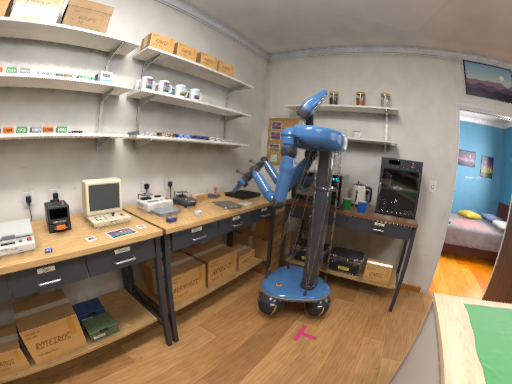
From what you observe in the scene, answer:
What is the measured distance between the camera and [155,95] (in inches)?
53.74

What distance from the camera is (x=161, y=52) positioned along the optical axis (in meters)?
1.297

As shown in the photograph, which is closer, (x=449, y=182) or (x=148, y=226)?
(x=148, y=226)

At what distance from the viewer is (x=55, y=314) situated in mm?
771

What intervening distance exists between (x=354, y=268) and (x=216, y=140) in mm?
1733

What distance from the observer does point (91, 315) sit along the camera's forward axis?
1.072 meters

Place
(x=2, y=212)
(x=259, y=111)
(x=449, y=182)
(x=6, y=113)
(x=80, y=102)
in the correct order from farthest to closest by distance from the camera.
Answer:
(x=259, y=111)
(x=449, y=182)
(x=80, y=102)
(x=2, y=212)
(x=6, y=113)

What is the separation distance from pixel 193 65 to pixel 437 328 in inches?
80.53

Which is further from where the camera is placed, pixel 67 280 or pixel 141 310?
pixel 141 310

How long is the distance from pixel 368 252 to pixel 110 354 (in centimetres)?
253.7

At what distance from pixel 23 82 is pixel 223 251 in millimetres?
1872

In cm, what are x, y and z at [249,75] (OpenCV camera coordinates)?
(-7.6, -135.4, 250.1)

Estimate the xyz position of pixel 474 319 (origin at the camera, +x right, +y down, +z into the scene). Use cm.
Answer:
(68.8, 40.1, 42.8)

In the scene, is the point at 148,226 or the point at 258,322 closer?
the point at 148,226

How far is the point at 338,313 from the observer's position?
176.9 centimetres

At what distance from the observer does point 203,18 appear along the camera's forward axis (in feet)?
5.702

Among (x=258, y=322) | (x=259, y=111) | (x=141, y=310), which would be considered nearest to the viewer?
(x=141, y=310)

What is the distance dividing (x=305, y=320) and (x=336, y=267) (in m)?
0.658

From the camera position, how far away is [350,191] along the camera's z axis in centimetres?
236.5

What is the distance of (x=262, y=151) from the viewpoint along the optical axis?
293.1 centimetres

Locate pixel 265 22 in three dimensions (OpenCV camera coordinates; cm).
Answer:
(9.2, -164.7, 187.0)

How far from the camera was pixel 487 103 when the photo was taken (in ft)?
4.610

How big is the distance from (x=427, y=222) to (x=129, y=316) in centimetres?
270.4
